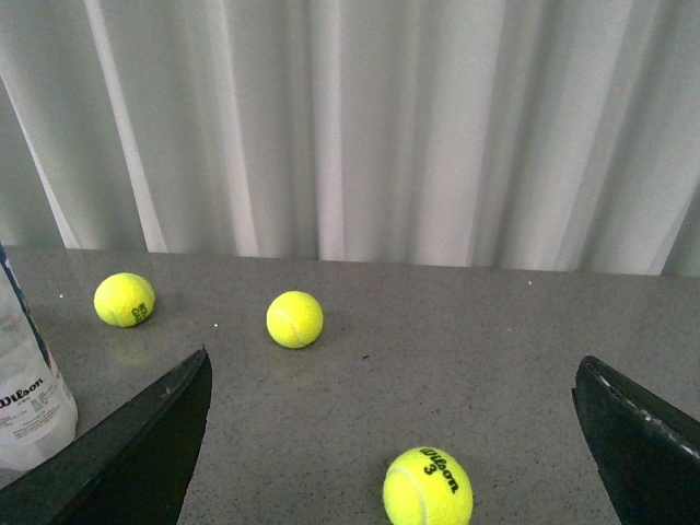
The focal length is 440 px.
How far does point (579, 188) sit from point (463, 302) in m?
0.239

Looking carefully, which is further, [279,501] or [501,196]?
[501,196]

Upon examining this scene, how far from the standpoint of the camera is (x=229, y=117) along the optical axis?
0.608m

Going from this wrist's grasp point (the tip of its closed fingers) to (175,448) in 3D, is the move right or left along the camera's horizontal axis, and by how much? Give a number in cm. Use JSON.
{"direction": "left", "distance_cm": 4.1}

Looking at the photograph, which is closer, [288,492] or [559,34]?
[288,492]

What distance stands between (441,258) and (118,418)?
0.678m

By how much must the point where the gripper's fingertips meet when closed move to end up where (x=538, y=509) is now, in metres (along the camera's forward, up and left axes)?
(0.254, -0.176, -0.147)

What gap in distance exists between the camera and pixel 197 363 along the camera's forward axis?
91mm

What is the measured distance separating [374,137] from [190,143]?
0.917 ft

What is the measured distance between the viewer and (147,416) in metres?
0.075

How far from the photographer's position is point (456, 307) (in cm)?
61.7

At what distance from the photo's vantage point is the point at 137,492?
7.2 centimetres

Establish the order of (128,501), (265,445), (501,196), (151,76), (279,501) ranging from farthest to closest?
(501,196) > (151,76) > (265,445) > (279,501) > (128,501)

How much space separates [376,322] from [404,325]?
0.119 feet

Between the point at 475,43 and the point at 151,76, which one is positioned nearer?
the point at 475,43

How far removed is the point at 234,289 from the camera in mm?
648

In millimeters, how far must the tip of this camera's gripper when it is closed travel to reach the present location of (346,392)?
383

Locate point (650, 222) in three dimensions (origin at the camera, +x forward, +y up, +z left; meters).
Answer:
(0.663, 0.069, -0.461)

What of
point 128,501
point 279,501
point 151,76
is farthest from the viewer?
point 151,76

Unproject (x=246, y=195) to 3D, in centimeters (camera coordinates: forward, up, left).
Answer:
(67.3, 11.2, 16.0)

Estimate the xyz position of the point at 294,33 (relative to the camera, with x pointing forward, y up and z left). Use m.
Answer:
(0.572, 0.310, 0.074)

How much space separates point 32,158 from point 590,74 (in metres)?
0.809

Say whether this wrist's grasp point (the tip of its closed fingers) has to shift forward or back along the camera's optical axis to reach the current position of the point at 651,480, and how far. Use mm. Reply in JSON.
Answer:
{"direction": "back", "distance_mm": 24}

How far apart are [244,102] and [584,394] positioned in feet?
1.947

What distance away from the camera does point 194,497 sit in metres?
0.359

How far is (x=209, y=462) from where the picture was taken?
389mm

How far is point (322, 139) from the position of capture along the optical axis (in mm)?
625
